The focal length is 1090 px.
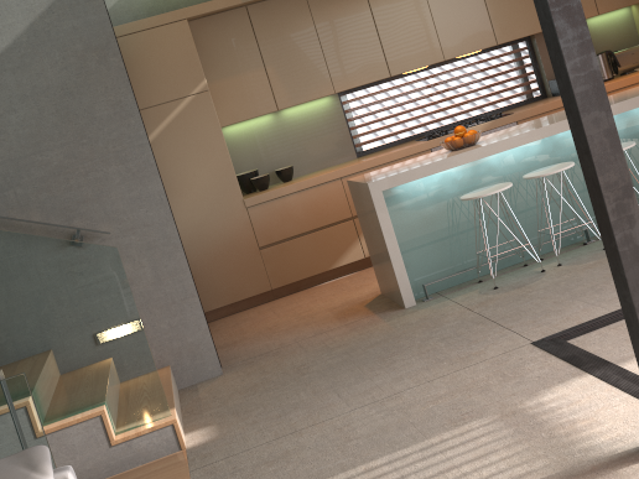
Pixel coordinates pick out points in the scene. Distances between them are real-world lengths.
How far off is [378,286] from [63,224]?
8.47 ft

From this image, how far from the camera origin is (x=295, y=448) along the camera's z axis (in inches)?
210

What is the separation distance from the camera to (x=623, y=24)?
1039cm

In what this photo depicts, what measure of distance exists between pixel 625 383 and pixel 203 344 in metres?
3.36

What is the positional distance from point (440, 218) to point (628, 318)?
3.84m

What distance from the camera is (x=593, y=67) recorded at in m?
3.69

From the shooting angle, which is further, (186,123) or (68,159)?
(186,123)

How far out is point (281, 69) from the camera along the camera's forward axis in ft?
31.2

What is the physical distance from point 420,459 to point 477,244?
3310 millimetres

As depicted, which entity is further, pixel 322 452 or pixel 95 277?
pixel 95 277

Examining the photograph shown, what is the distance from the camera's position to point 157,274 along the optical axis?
7256 mm

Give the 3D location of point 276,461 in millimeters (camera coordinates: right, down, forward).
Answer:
(-190, 1025, 5249)

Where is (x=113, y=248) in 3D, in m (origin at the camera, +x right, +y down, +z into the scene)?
(-1.06, 0.04, 5.88)

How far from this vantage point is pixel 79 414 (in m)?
5.93

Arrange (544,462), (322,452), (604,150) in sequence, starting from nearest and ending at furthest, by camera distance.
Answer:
1. (604,150)
2. (544,462)
3. (322,452)

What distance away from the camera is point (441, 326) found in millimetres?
6739

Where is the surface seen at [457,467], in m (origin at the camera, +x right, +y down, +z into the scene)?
(0.55, 0.91, 4.42)

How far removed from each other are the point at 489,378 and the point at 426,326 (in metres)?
1.47

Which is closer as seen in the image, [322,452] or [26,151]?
[322,452]

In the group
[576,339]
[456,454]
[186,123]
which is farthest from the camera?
[186,123]

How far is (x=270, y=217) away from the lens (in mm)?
9395

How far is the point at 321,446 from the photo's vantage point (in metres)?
5.24

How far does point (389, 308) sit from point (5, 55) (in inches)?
119
